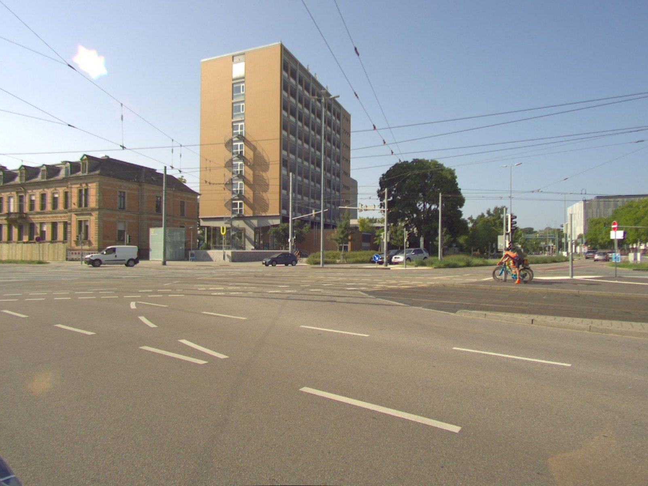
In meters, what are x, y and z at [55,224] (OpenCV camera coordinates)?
(-38.68, -2.63, 55.53)

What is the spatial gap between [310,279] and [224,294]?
28.2 ft

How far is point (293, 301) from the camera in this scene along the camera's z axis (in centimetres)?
1233

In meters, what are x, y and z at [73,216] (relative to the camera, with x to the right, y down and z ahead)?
(-33.76, -3.46, 52.23)

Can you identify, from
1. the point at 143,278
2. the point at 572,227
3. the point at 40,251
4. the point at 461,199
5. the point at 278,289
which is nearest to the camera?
the point at 278,289

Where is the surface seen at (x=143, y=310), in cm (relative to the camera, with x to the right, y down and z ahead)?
(-452, 164, 983)

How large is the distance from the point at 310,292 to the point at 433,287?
600cm

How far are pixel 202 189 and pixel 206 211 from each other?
14.4 ft

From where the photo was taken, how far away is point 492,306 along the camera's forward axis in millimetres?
11955

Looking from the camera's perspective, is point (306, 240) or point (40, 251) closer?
point (40, 251)

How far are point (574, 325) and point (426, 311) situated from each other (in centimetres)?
322

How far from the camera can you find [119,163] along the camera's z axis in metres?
57.1

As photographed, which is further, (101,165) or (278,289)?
(101,165)

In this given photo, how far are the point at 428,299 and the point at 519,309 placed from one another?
269cm

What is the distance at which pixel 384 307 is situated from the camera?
37.3 ft

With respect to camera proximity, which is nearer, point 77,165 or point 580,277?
point 580,277

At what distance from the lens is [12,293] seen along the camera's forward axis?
44.7ft

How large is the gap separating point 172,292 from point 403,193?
70594 mm

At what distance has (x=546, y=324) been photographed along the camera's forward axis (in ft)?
28.4

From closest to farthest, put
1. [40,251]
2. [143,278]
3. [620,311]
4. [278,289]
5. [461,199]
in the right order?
[620,311] < [278,289] < [143,278] < [40,251] < [461,199]

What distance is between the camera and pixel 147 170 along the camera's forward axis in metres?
62.3

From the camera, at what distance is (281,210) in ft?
242

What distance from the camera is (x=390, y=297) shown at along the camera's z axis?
1414cm
